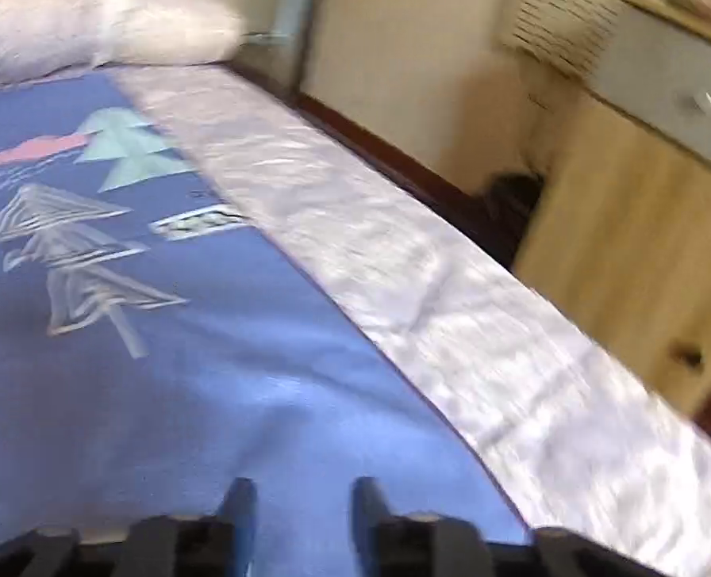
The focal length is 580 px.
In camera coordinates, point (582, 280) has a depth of 92.6 centimeters.
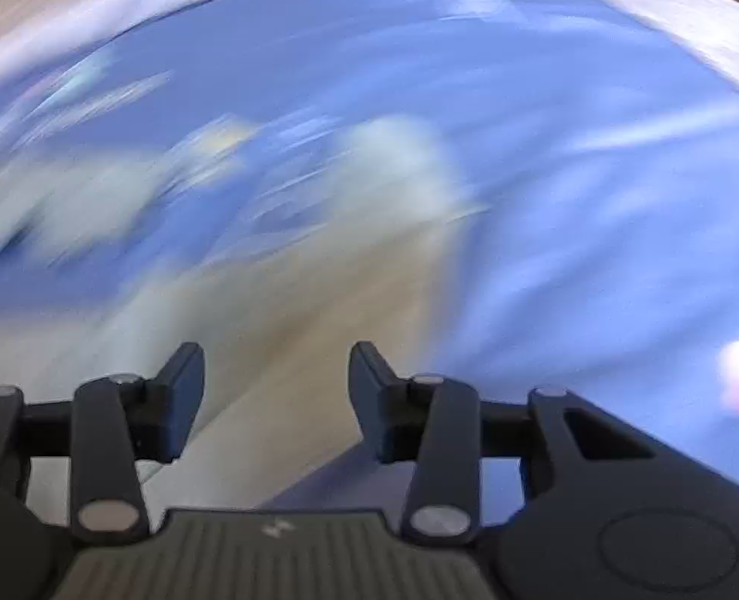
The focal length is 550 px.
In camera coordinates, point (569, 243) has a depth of 27.7 centimeters.
